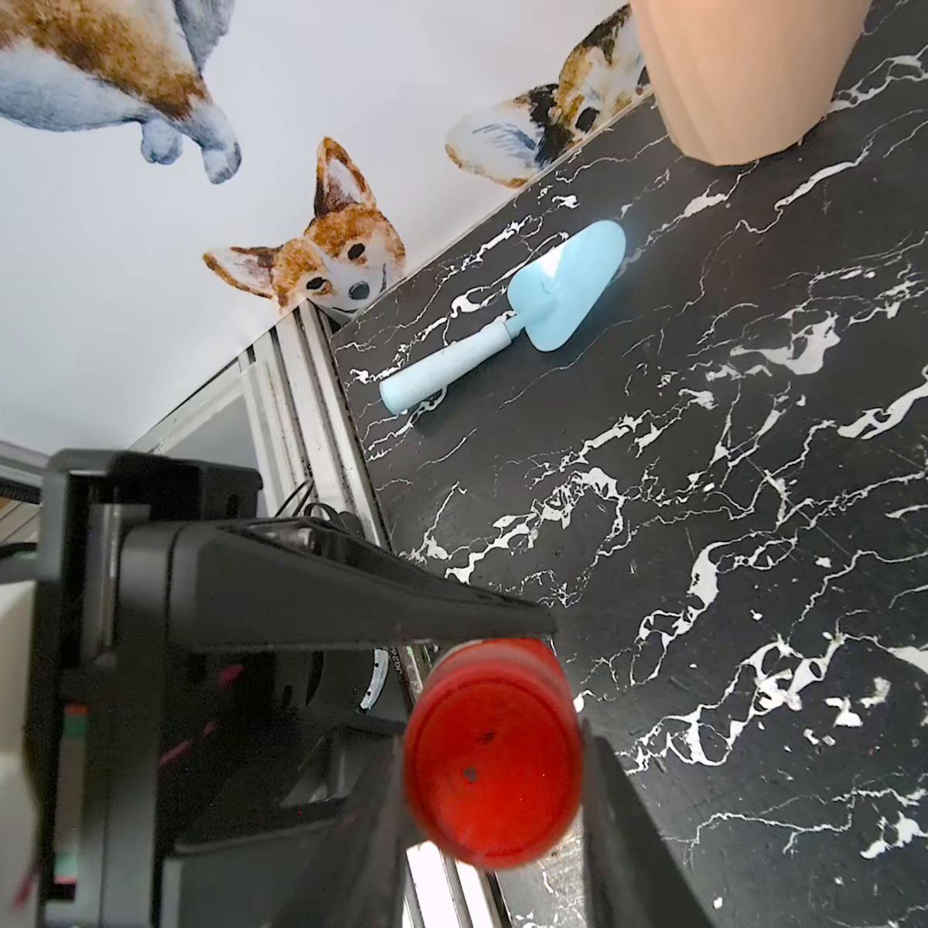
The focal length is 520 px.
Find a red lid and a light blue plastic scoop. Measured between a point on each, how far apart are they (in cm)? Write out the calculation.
Red lid: at (491, 729), depth ≈ 9.1 cm
Light blue plastic scoop: at (557, 284), depth ≈ 36.1 cm
Gap in the image plane ≈ 16.7 cm
Depth gap = 36.1 − 9.1 = 27.0 cm
Straight-line distance = √(gap in the image plane² + depth gap²) = √(16.7² + 27.0²) = 31.7 cm
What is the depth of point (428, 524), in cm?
36.7
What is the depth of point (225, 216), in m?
0.403
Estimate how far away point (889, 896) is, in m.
0.222
